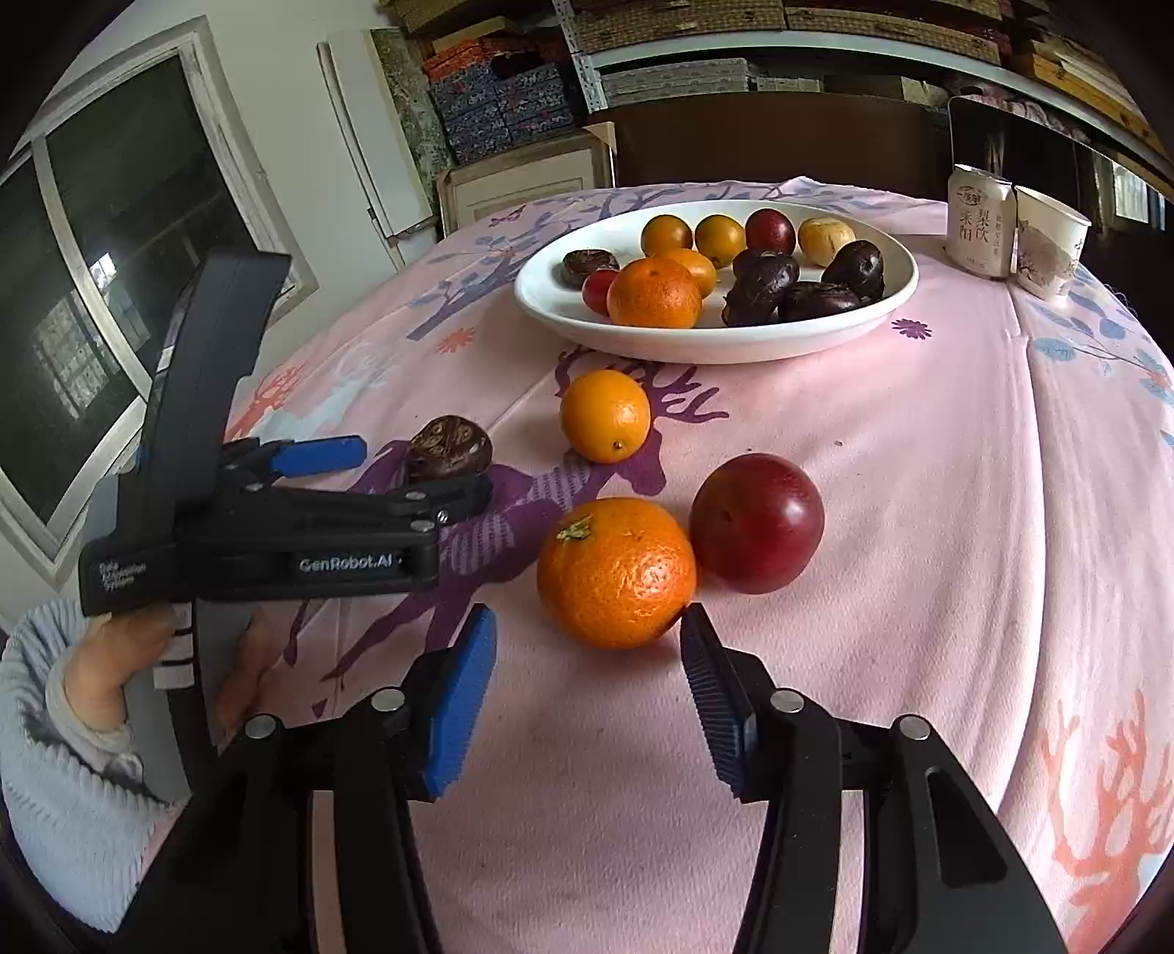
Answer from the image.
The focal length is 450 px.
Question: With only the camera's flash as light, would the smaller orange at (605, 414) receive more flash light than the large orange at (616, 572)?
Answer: no

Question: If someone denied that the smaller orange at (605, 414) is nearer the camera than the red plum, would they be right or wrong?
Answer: right

